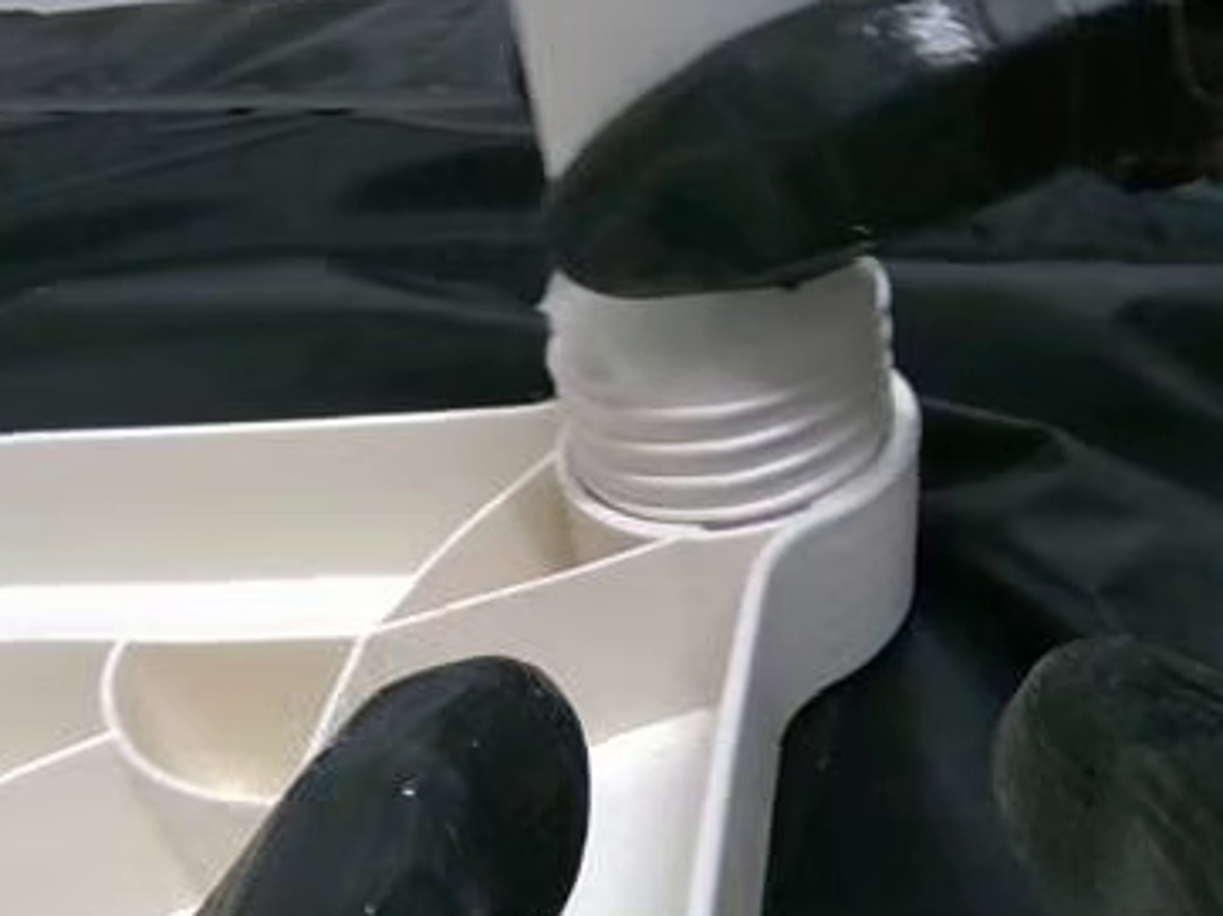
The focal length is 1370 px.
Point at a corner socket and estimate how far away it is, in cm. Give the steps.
Location: (731, 451)
Opposite edges: (558, 408), (892, 388)
Size in pixels = √((892 - 558)² + (408 - 388)²) = 335 px
Actual size ≈ 4.4 cm
Distance = focal length × actual size / size in pixels = 1370 × 4.4 / 335 = 18.0 cm
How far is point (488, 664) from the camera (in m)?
0.104
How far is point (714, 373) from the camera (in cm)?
16.5
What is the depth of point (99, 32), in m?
0.497
